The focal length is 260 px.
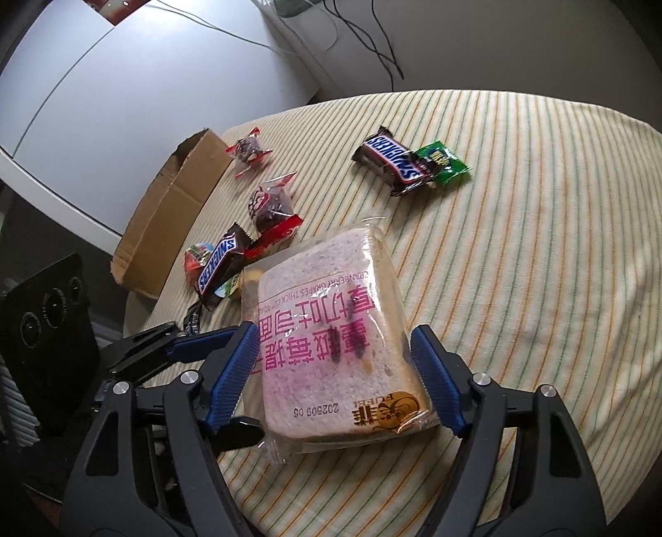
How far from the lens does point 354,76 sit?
0.529 metres

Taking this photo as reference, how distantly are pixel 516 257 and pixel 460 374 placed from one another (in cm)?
7.4

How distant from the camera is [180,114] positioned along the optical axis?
0.380 meters

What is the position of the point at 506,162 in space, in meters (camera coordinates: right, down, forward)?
(0.113, -0.064, 0.130)

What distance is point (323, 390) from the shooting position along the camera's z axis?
9.3 centimetres

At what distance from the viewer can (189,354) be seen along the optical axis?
131 mm

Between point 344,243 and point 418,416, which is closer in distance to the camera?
point 418,416

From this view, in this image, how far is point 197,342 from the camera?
0.132 meters

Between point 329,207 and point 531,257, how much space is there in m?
0.142

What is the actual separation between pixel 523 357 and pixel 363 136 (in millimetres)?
208

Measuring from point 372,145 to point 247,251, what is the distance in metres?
0.122

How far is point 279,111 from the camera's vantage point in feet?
1.829

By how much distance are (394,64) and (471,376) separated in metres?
0.619

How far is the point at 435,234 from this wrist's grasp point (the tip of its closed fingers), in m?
0.079

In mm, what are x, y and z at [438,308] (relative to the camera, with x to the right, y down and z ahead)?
(53, 24, 120)

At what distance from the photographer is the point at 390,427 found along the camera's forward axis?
0.078m

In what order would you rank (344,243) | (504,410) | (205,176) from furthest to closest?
(205,176), (344,243), (504,410)

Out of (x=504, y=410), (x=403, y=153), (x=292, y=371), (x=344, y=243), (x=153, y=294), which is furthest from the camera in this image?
(x=153, y=294)

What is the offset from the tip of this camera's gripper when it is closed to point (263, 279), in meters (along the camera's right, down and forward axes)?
(-0.040, -0.026, 0.011)

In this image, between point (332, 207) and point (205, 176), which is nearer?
point (332, 207)

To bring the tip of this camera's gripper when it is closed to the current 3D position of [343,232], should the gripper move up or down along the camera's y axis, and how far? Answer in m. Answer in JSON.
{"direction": "up", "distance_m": 0.051}

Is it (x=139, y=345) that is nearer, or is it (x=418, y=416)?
(x=418, y=416)

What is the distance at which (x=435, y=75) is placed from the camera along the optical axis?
16.24 inches

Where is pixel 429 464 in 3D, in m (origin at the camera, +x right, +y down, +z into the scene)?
(0.045, 0.095, 0.084)

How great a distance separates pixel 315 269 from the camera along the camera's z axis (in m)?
0.123

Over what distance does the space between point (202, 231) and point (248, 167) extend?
0.097 m

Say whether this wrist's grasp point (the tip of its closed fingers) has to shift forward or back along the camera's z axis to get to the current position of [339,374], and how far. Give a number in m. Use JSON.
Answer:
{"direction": "back", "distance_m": 0.036}
